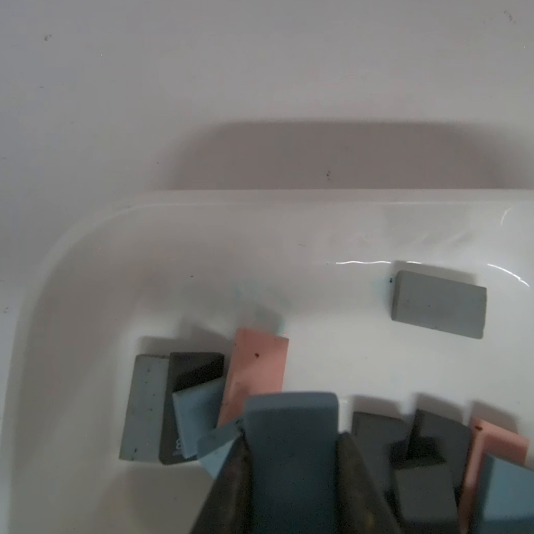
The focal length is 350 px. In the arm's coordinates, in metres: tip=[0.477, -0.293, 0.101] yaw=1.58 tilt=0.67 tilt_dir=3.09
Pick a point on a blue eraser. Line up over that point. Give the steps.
Blue eraser: at (291, 485)
Spot straight below the gripper: (288, 449)
Gap right in the image ~ 0.000 m
Gap up in the image ~ -0.003 m
Image right, in the arm's axes = (cos(yaw), sin(yaw)) = (cos(1.58), sin(1.58)) = (-0.009, 1.000)
Image up, in the arm's axes = (-sin(yaw), cos(yaw)) = (-1.000, -0.009)
Move = gap right * image right + gap up * image up = 0.000 * (-0.009, 1.000) + (-0.003) * (-1.000, -0.009) = (0.003, 0.000) m
Target = tip + move = (0.477, -0.293) + (0.003, 0.000) = (0.480, -0.293) m
Length of the move = sqrt(0.003**2 + 0.000**2) = 0.003 m
Already lined up (within 0.02 m)? 0.003 < 0.02, so yes
